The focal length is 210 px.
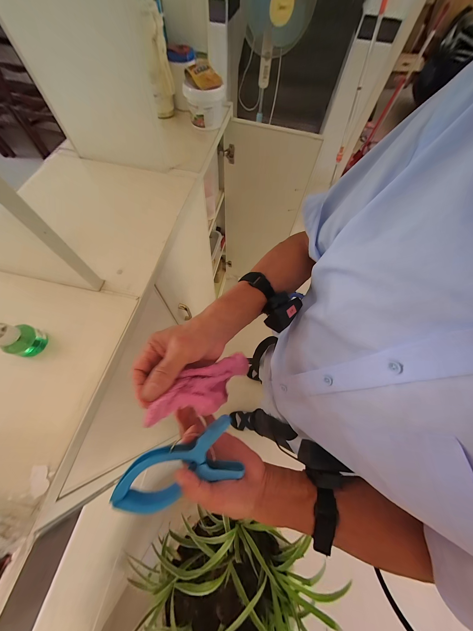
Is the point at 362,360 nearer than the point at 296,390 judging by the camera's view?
Yes

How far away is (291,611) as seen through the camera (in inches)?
19.32

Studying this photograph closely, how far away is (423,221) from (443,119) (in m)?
0.075

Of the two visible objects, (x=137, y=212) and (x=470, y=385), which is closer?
(x=470, y=385)

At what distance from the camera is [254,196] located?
996 millimetres

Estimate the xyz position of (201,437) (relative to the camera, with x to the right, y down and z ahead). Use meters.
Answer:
(-0.044, 0.154, 0.260)

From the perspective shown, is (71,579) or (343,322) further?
(71,579)

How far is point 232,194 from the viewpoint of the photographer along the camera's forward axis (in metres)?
0.978

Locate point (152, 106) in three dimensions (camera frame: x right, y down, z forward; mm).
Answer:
(-248, -618, 607)

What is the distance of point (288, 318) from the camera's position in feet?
0.977

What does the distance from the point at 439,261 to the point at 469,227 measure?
0.026 meters

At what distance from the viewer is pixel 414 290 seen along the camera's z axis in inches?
6.28

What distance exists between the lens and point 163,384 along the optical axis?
221 mm

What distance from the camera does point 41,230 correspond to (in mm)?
261

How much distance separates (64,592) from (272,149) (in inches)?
54.13

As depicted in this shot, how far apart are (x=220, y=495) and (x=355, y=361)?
215 mm

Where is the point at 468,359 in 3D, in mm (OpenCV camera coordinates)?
(152, 29, 134)

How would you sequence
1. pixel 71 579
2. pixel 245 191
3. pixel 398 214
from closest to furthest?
pixel 398 214, pixel 71 579, pixel 245 191

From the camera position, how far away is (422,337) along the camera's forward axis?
156mm

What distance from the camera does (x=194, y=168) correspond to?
0.794 m

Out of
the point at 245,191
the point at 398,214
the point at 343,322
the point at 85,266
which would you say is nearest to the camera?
the point at 398,214

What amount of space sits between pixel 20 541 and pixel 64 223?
68.8cm
